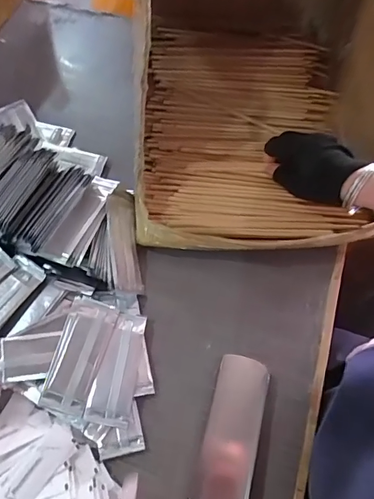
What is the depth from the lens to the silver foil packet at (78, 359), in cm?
45.9
